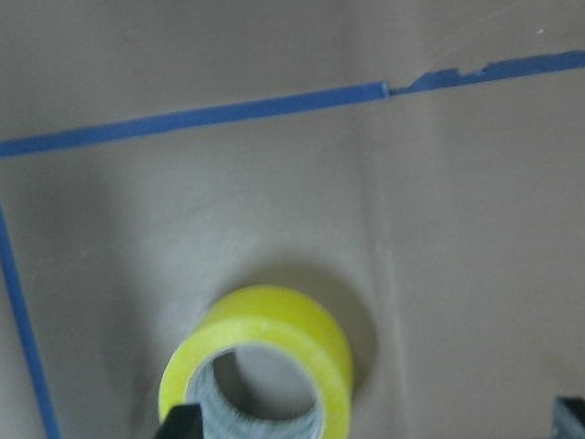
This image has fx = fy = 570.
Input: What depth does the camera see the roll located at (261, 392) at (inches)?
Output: 15.0
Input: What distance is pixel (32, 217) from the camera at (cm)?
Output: 37.1
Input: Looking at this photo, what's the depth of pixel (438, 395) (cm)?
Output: 36.1
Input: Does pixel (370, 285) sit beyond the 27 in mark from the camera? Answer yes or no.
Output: No
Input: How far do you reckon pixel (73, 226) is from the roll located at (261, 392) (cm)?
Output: 16.0
